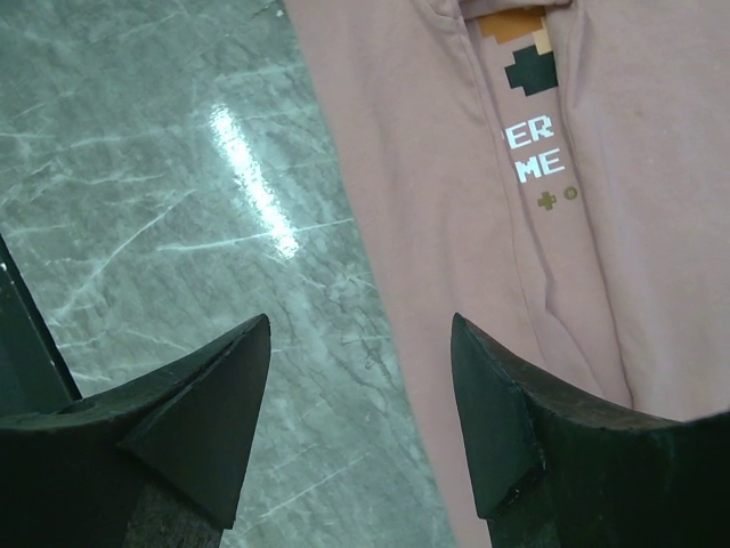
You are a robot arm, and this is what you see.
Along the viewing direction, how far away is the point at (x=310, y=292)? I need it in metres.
About 0.287 m.
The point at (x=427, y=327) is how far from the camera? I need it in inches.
10.8 in from the camera.
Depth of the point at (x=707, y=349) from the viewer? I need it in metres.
The camera is 0.250 m from the point at (x=707, y=349).
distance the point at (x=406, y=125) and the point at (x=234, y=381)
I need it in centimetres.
That's roughly 20.6 cm.
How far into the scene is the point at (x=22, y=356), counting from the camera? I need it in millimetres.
That's 319 mm.
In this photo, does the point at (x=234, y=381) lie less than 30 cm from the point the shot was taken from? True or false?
True.
